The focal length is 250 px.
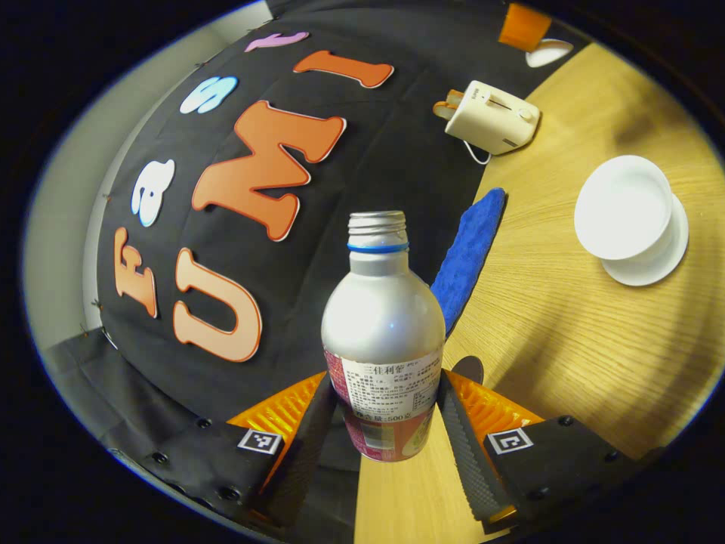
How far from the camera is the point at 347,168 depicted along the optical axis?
0.467 metres

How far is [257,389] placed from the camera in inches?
20.53

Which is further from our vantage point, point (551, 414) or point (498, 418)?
point (551, 414)

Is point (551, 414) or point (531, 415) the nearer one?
point (531, 415)

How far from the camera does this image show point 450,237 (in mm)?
498

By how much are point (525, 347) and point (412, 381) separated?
150 millimetres

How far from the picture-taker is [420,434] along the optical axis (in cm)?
10.8

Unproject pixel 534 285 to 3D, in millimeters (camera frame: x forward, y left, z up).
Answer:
(201, -175, -15)

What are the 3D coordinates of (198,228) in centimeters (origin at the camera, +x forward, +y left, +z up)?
(47.5, 39.4, 11.9)

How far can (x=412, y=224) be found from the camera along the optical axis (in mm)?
490

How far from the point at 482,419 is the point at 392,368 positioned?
4.9cm

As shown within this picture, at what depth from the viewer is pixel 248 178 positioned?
1.490ft

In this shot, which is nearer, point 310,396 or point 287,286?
point 310,396

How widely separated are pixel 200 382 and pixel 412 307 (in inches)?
29.19

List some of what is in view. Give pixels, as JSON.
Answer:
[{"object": "water bottle", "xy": [383, 332]}]

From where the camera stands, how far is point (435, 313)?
9.9cm

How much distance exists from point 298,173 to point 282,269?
0.232m

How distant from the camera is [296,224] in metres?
0.479
